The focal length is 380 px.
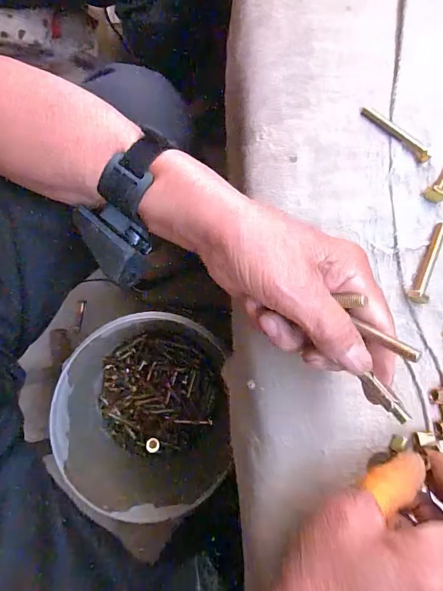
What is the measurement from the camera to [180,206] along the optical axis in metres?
0.232

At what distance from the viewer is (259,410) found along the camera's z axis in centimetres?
29.1

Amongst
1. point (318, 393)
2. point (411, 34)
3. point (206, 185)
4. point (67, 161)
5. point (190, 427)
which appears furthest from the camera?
point (190, 427)

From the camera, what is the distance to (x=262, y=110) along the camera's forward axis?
0.309 m

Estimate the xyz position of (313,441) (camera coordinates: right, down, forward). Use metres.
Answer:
(0.062, 0.096, 0.271)

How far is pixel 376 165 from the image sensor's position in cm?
29.7

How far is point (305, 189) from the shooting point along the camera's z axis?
295mm

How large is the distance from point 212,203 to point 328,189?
118 mm

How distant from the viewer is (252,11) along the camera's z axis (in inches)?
12.78

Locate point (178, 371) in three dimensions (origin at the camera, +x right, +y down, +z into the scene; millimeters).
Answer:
(-77, 129, 695)

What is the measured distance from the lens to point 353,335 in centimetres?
21.1

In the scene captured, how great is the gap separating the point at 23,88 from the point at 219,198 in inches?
6.39

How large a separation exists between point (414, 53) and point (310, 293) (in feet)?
0.853

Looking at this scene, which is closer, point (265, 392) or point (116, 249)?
point (265, 392)

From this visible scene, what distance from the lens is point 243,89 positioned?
32.2 centimetres

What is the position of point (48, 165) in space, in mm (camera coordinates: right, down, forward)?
(-120, -92, 255)

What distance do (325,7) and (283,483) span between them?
0.380 metres

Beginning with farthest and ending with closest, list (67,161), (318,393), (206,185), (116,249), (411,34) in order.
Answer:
(116,249) > (411,34) > (318,393) > (67,161) > (206,185)

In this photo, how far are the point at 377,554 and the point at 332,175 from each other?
0.242 m

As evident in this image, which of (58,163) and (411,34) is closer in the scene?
(58,163)

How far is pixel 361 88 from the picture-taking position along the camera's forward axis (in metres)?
0.300

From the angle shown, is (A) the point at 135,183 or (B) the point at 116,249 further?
(B) the point at 116,249

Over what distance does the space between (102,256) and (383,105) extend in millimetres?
624
